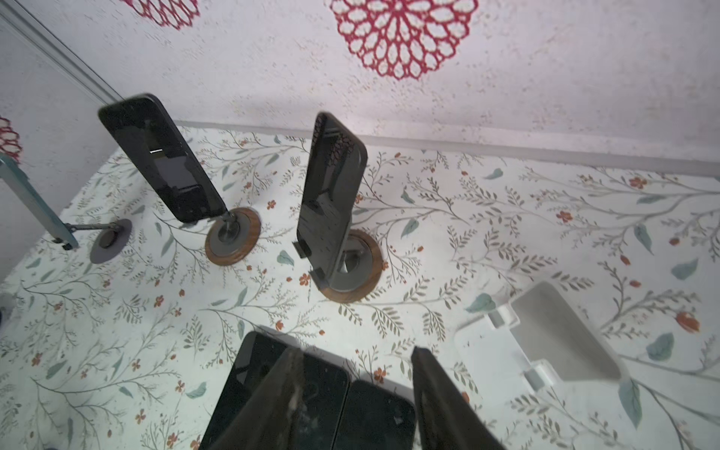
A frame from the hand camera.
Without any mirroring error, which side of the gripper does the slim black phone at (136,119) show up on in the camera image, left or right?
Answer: left
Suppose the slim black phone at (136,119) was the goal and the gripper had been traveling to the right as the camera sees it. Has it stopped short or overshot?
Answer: overshot
